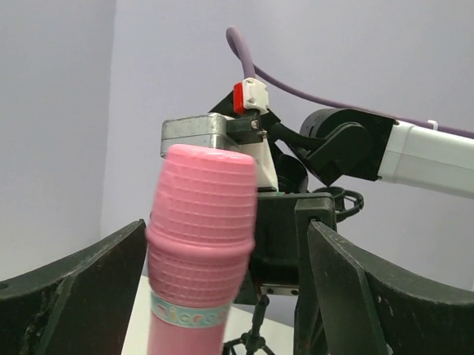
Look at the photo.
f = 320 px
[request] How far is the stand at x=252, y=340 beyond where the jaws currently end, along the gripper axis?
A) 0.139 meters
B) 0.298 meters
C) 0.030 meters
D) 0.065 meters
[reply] D) 0.065 meters
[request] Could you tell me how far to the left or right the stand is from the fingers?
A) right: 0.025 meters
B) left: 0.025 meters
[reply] A) right: 0.025 meters
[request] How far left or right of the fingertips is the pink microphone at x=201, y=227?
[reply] left: 0.008 meters
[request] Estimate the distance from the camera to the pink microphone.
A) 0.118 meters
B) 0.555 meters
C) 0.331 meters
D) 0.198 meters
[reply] A) 0.118 meters
